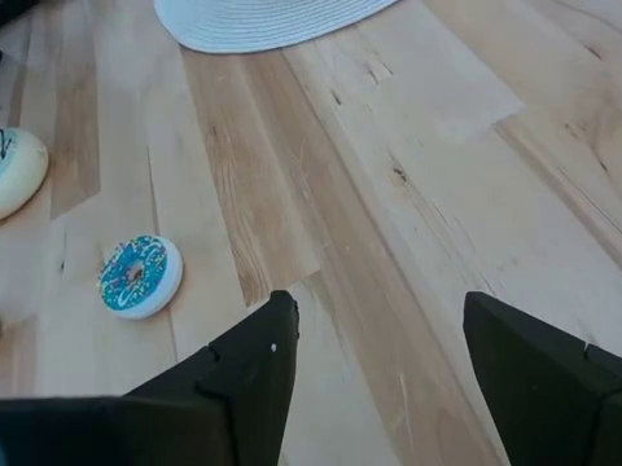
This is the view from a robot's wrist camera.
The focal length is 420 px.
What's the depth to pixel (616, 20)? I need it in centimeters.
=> 21.0 cm.
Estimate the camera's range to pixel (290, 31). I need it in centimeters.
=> 31.4 cm.
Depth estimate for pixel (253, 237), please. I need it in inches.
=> 9.4 in.
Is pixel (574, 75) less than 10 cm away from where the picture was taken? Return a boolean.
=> False
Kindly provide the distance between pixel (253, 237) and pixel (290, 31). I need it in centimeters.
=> 17.0 cm.
